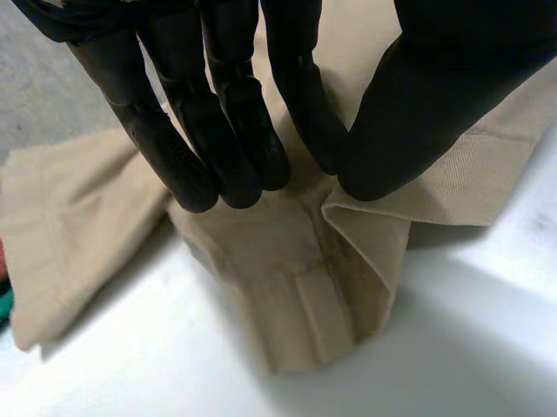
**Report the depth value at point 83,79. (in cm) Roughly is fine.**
59 cm

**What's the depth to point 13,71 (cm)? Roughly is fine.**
54 cm

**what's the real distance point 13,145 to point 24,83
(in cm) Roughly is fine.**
10 cm

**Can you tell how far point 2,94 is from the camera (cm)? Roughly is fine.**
54 cm

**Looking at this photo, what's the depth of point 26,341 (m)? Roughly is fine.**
0.22 m

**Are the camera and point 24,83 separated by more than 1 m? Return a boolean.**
False

